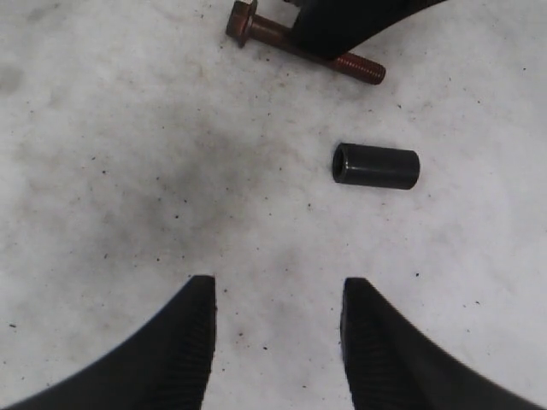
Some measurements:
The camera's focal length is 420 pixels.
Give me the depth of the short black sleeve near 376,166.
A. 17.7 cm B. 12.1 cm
A.

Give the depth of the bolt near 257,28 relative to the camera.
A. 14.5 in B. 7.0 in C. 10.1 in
B.

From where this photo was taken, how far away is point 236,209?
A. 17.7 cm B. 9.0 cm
A.

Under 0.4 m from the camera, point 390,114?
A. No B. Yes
B.

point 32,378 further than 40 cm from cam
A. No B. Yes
A.

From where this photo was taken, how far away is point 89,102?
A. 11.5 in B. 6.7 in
B.

